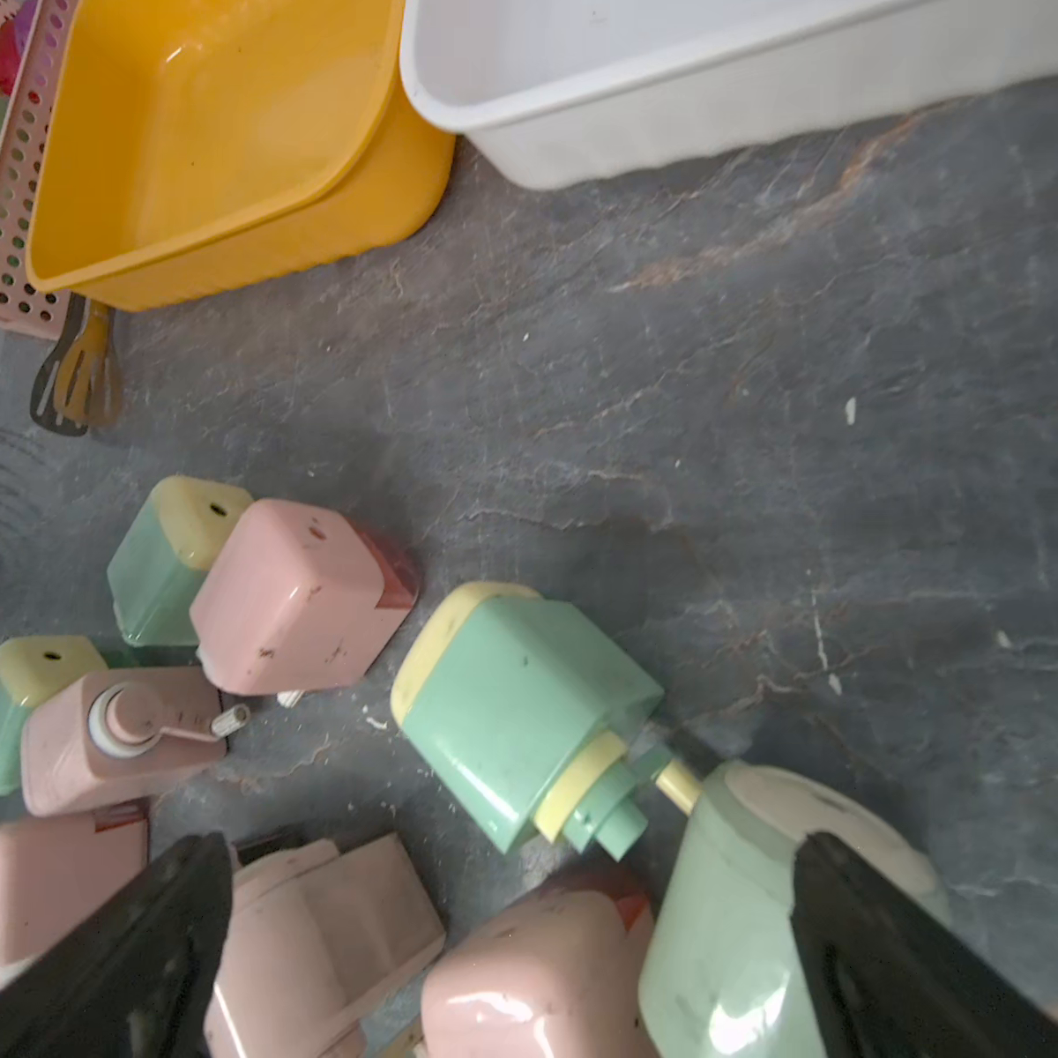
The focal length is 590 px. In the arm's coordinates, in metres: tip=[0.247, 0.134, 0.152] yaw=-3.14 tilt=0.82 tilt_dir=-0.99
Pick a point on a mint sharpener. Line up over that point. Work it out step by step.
Mint sharpener: at (532, 715)
Going straight down, the gripper lands at: (710, 747)
Error right in the image ≈ -0.032 m
Error up in the image ≈ 0.015 m
Image right, in the arm's axes = (cos(yaw), sin(yaw)) = (cos(-3.14), sin(-3.14)) = (-1.000, -0.002)
Image up, in the arm's axes = (-sin(yaw), cos(yaw)) = (0.002, -1.000)
Move = error right × image right + error up × image up = -0.032 × (-1.000, -0.002) + 0.015 × (0.002, -1.000) = (0.032, -0.015) m
Goal = tip + move = (0.247, 0.134) + (0.032, -0.015) = (0.279, 0.119) m
Distance to move = √(0.032² + (-0.015)²) = 0.035 m
Lined up before moving (within 0.02 m)? 0.035 ≥ 0.02, so no
